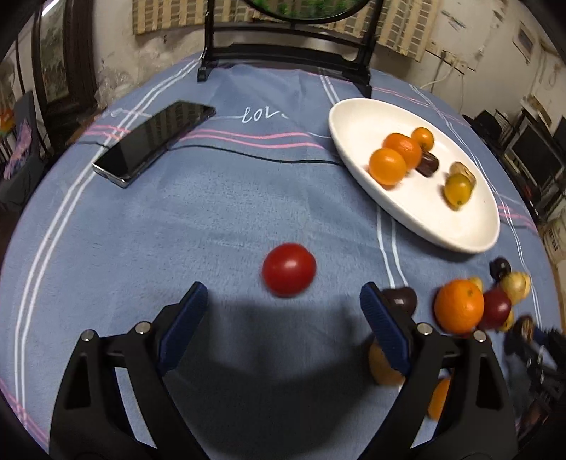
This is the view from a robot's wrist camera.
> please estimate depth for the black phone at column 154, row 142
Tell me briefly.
About 7.6 inches.
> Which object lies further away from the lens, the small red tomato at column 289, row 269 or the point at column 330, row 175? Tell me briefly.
The point at column 330, row 175 is deeper.
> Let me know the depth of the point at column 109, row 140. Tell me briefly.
Its depth is about 7.4 inches.
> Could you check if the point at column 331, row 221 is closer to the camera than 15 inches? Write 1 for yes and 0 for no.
1
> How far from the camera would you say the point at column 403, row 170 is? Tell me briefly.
Maybe 7.1 inches.
